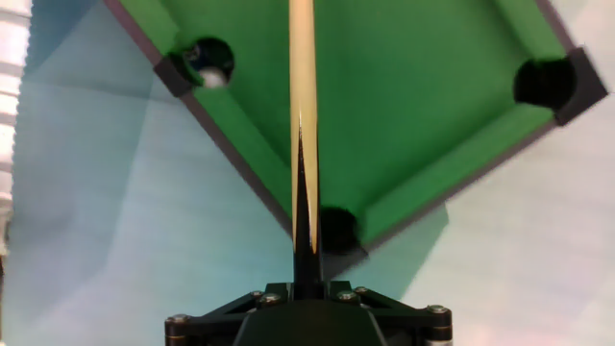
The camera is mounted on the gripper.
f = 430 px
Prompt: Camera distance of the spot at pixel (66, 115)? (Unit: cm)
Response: 35.1 centimetres

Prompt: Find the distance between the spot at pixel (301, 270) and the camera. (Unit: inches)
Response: 6.6 inches

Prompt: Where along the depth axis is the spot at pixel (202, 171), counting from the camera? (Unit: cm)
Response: 36.4 centimetres

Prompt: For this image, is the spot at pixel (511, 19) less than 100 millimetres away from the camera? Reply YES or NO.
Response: NO

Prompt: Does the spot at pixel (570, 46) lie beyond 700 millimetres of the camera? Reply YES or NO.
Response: NO

